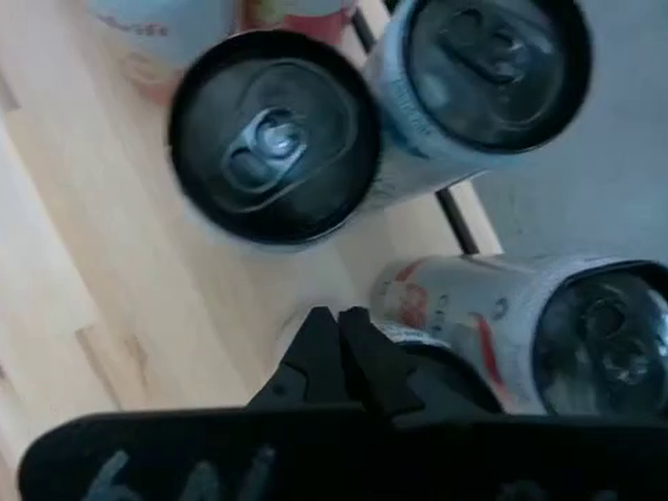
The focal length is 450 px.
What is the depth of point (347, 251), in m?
0.27
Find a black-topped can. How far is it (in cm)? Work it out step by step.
Pixel: (274, 148)
Opposite edges: (274, 31), (274, 244)
Size in the image = 244 − 31 = 213 px
True size ≈ 5.3 cm
Depth = focal length × true size ÷ size in the image = 450 × 5.3 ÷ 213 = 11.2 cm
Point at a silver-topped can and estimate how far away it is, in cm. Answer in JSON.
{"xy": [479, 67], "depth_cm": 11.9}
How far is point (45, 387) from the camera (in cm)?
28.7
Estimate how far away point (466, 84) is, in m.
0.12
